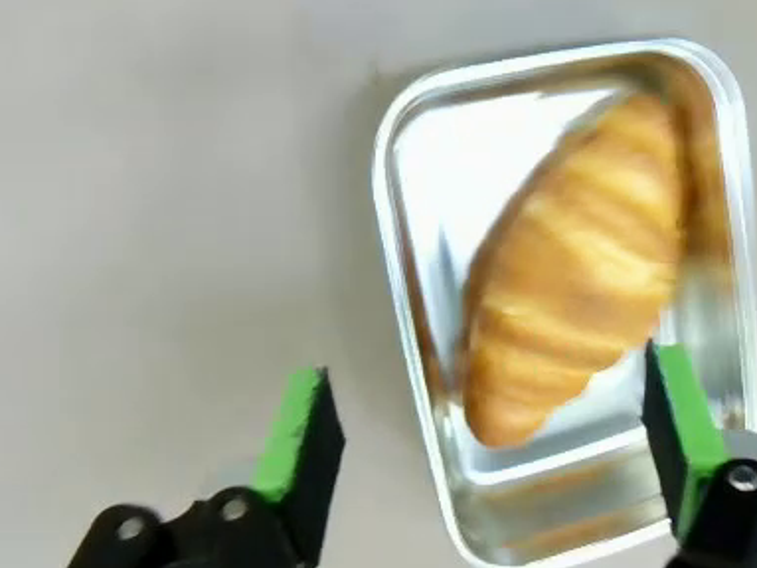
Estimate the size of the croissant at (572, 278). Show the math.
Real size ≈ 13.5 cm
Edge pixels: (467, 416), (681, 139)
Size in pixels = √((681 - 467)² + (416 - 139)²) = 350 px
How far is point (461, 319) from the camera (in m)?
0.29
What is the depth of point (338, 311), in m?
0.28
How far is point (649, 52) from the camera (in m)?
0.26
